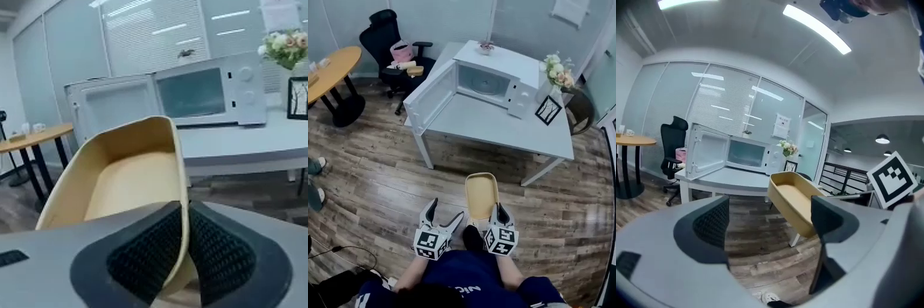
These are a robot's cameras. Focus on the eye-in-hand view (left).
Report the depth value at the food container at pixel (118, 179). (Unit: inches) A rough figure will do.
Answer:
Its depth is about 7 in.
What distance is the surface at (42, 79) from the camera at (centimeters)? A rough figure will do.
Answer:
Around 236 cm.
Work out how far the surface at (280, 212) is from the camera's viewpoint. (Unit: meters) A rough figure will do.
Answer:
About 1.00 m.
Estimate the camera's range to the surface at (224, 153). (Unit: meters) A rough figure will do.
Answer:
It's 0.42 m away.
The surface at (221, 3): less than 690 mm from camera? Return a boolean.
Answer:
False
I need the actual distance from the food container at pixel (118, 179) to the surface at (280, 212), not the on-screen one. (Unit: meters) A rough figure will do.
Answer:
1.25 m or so.
